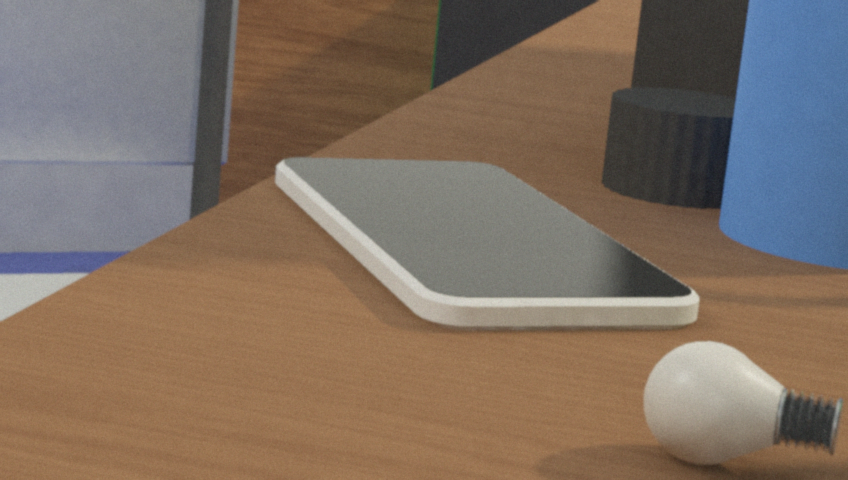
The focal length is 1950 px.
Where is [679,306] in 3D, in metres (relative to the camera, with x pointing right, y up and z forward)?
(0.064, -0.017, 0.488)

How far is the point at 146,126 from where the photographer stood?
6.301ft

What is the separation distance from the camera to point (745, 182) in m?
0.586

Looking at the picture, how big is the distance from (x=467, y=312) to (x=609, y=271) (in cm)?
5.4

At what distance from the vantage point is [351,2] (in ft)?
9.933

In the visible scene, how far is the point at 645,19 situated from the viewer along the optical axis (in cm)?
75.6

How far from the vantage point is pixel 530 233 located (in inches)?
21.27

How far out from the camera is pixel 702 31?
2.394ft

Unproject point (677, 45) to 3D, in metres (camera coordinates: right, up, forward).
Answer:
(0.096, 0.074, 0.742)

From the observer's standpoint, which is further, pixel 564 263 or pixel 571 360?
pixel 564 263

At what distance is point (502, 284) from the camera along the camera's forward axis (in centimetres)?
48.5

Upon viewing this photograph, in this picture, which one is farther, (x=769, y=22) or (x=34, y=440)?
(x=769, y=22)

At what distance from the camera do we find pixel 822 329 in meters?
0.504

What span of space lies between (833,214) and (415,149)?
0.551 ft

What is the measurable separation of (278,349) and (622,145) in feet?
0.740

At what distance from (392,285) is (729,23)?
270 millimetres

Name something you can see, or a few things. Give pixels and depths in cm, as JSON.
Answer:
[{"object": "phone", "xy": [482, 247], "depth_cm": 52.0}, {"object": "cap", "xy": [668, 146], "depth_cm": 62.7}]
